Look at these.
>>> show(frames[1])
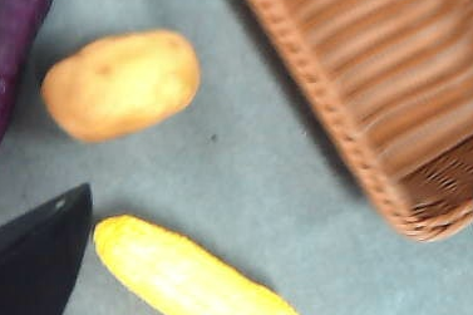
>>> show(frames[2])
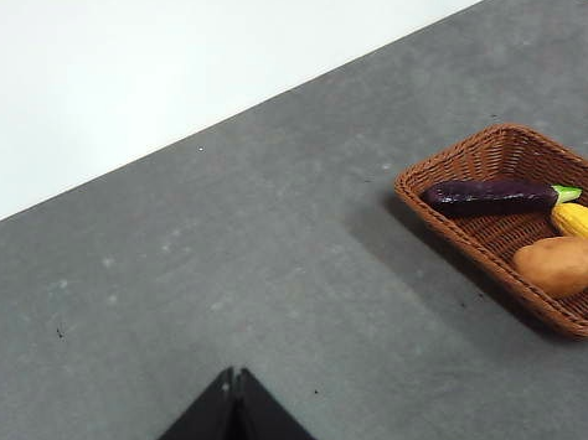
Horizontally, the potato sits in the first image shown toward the left.
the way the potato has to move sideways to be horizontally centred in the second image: left.
